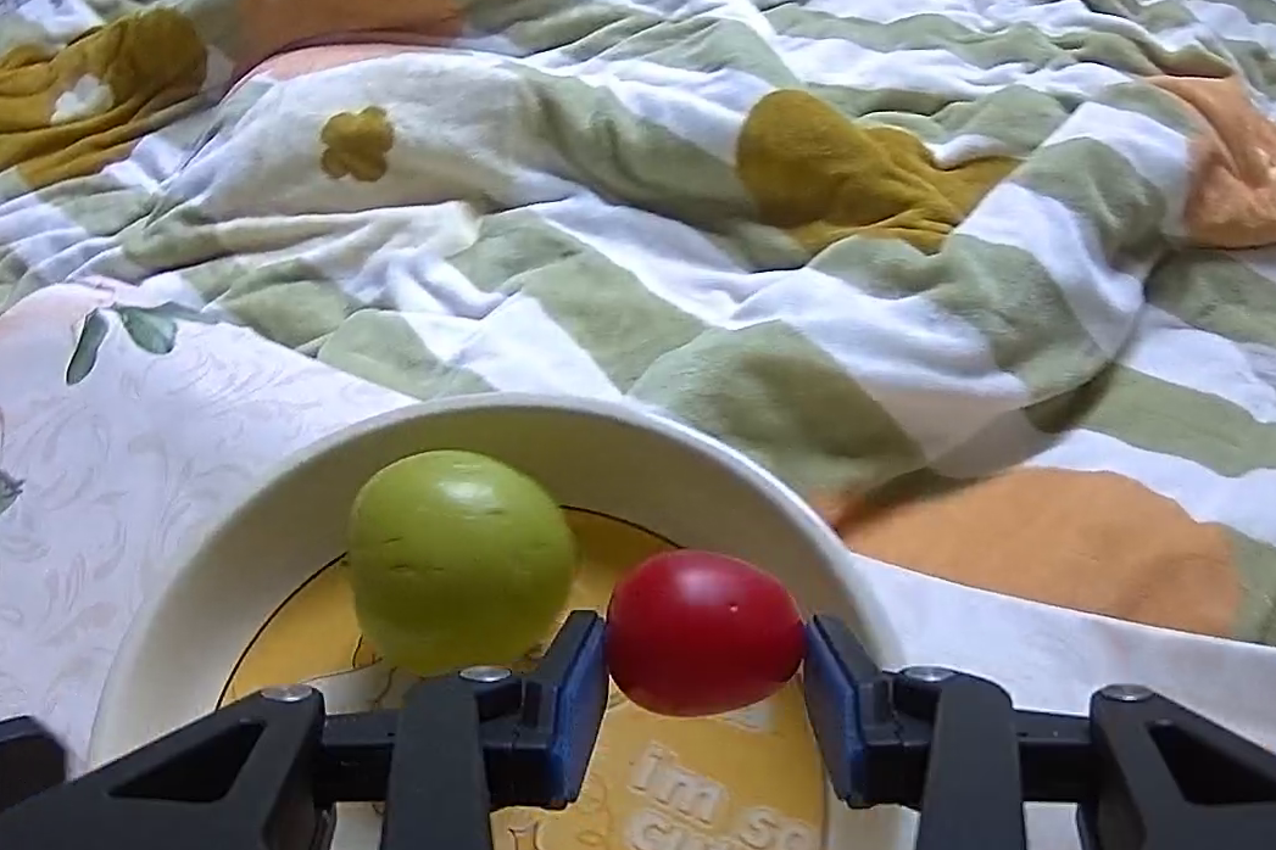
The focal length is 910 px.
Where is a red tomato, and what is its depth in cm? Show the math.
Pixel: (703, 635)
Edge pixels: (705, 552), (705, 715)
Span in the image = 715 - 552 = 163 px
Real span ≈ 2.5 cm
Distance from the camera = focal length · real span / span in the image = 910 · 2.5 / 163 = 14.0 cm
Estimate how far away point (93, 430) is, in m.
0.285
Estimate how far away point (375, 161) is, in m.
0.630
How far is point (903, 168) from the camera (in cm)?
59.2
